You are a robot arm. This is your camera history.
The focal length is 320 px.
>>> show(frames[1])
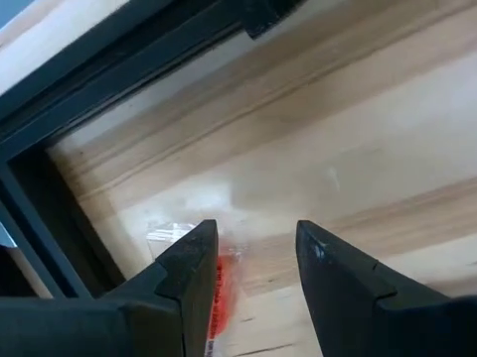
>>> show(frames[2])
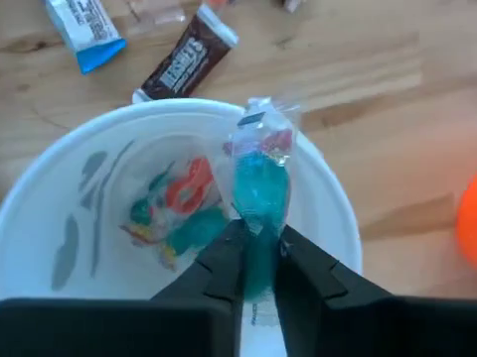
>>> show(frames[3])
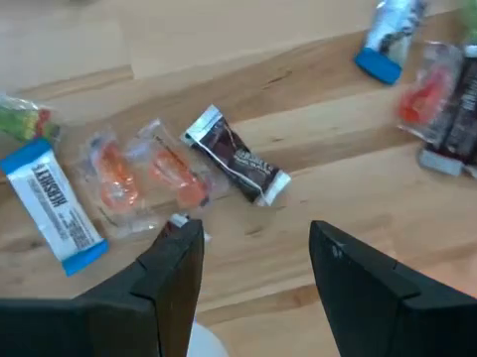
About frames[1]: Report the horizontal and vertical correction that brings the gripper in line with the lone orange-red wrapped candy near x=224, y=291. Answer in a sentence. To point right at the lone orange-red wrapped candy near x=224, y=291, I need to shift 1.3cm to the left and 3.7cm down.
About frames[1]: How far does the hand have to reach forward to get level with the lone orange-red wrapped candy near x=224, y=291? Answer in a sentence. Only counting the approach direction, the lone orange-red wrapped candy near x=224, y=291 is forward of the fingertip plane by 1.8cm.
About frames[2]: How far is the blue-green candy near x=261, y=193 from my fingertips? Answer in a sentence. The distance from the fingertips to the blue-green candy near x=261, y=193 is 2.0cm.
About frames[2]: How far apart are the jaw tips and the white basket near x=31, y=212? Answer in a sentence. From the fingertips, the distance to the white basket near x=31, y=212 comes to 9.7cm.
